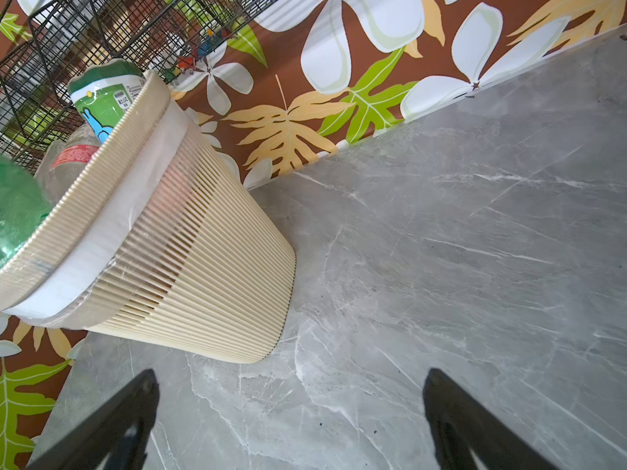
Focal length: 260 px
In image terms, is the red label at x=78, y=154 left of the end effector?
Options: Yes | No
Yes
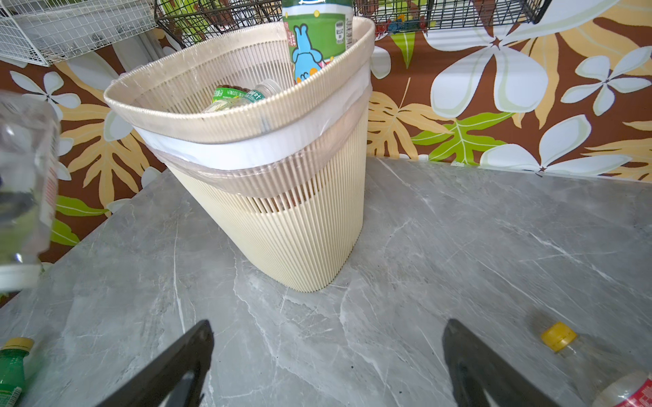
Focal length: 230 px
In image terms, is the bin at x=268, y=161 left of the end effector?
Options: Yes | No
Yes
